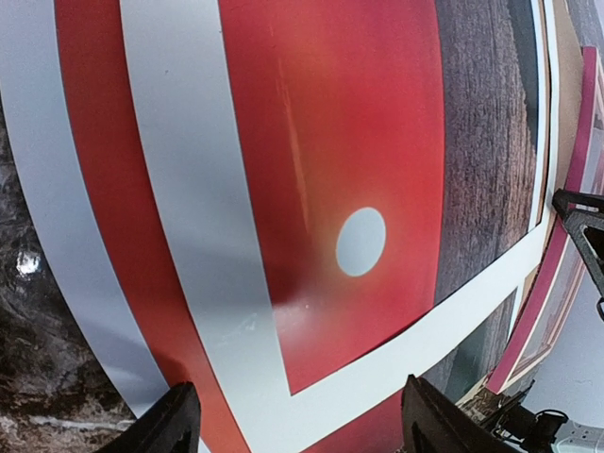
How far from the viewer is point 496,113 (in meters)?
0.151

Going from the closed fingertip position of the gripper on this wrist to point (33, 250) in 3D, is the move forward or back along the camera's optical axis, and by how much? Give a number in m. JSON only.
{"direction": "back", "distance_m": 0.025}

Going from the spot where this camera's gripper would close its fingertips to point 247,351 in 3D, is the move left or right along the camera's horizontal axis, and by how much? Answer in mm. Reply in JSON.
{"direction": "left", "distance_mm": 19}

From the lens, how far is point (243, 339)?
10.7cm

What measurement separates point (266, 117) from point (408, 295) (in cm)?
10.8

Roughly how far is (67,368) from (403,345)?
6.18 inches

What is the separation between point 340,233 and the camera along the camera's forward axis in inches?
4.51

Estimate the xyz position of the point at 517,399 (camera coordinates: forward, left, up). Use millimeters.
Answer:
(510, -479, -368)

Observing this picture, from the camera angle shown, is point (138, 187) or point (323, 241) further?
point (323, 241)

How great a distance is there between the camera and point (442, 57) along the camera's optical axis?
117 mm

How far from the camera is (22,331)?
0.069 metres

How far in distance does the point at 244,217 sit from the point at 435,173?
8.9 centimetres

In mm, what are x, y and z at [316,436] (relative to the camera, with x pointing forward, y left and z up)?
(150, -12, -113)

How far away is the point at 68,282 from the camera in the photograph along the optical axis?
74 millimetres

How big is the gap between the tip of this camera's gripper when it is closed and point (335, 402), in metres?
0.066

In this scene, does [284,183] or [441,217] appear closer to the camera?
[284,183]

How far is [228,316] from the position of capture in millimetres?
101

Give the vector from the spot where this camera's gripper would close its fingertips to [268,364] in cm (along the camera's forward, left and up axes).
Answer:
(2.4, 1.2, 0.2)

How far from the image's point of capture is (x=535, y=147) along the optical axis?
0.634ft

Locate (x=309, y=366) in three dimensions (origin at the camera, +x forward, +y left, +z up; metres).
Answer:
(0.128, -0.006, -0.058)

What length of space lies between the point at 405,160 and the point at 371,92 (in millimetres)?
32

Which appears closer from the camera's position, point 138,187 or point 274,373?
point 138,187

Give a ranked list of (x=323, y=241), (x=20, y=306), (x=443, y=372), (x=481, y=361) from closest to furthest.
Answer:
(x=20, y=306) < (x=323, y=241) < (x=443, y=372) < (x=481, y=361)

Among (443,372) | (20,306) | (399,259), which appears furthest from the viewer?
(443,372)

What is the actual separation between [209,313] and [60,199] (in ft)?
0.185

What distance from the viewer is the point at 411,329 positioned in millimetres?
161

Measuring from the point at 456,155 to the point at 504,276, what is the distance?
13.8cm
